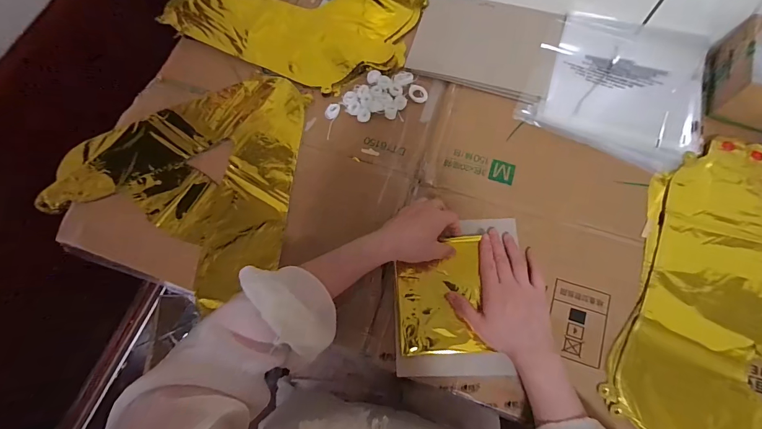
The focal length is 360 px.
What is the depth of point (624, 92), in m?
0.509
